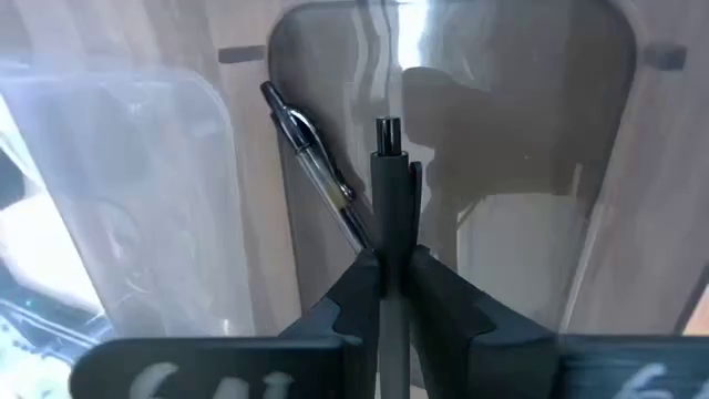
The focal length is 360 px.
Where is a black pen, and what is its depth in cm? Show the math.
Location: (294, 125)
Edge pixels: (306, 172), (330, 156)
Span in the image = √((330 - 306)² + (172 - 156)²) = 29 px
Physical span ≈ 1.2 cm
Depth = focal length · physical span / span in the image = 360 · 1.2 / 29 = 14.9 cm
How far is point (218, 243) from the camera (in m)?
0.210
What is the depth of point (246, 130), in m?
0.166
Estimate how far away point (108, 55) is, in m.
0.183
